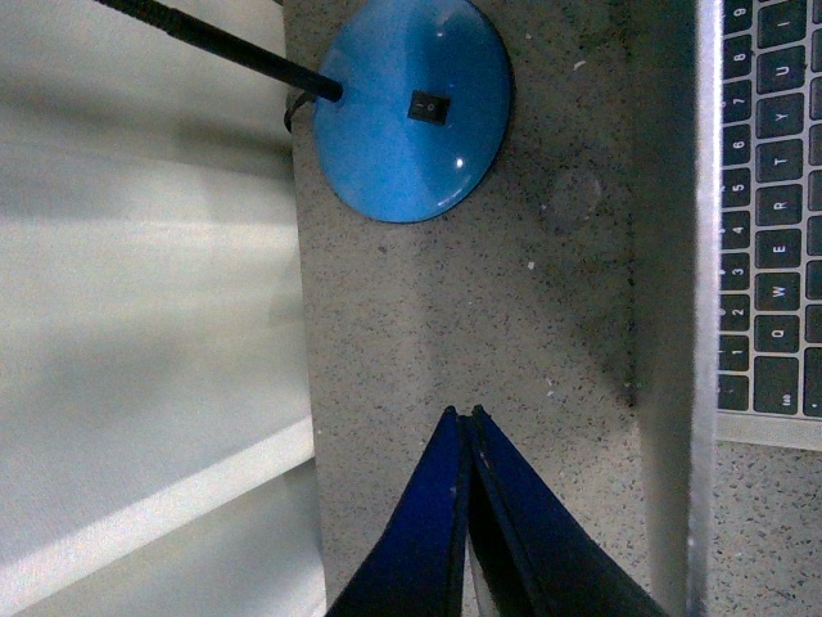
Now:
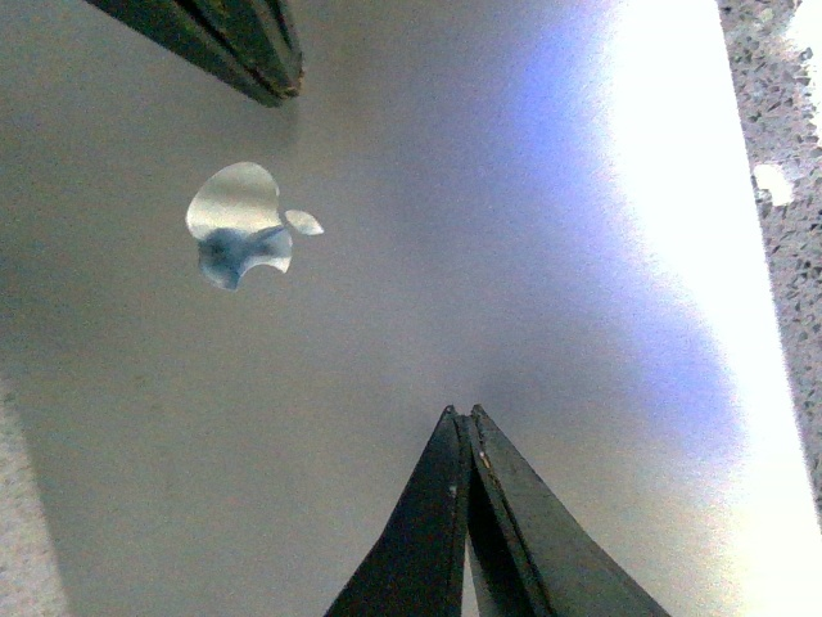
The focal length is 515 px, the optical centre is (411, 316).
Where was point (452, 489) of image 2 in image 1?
on the gripper
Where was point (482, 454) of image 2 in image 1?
on the gripper
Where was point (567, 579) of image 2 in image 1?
on the gripper
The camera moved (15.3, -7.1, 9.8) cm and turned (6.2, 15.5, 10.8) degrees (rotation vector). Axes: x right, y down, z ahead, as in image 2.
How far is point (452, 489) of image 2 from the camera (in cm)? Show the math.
Same point in image 1: it moves with the camera, so can't triangulate
Depth by eye ≈ 7.5 cm
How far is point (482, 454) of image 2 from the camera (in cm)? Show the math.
Same point in image 1: it moves with the camera, so can't triangulate
Depth by eye ≈ 8.3 cm
